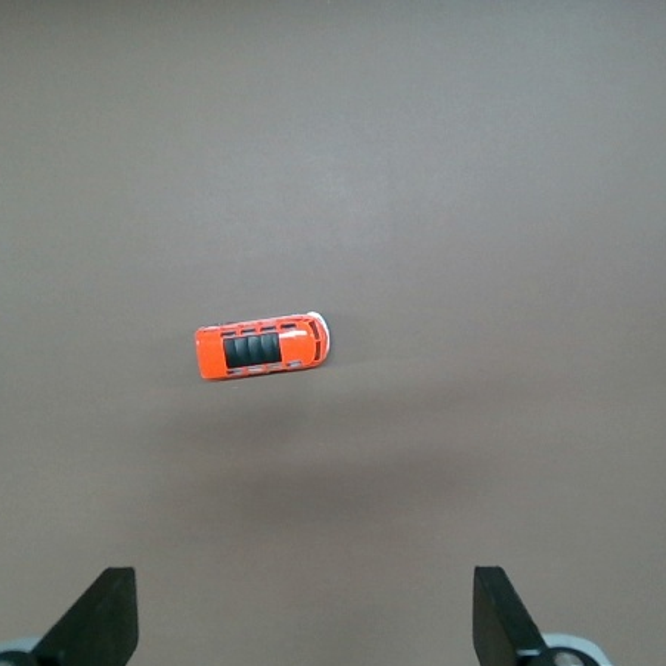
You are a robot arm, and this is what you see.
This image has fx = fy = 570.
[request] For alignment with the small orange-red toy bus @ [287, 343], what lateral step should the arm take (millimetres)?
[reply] left: 40 millimetres
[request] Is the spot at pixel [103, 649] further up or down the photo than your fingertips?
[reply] down
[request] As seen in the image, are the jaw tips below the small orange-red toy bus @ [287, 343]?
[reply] yes
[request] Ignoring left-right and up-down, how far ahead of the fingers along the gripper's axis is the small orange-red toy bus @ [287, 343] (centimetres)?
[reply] approx. 35.2 centimetres
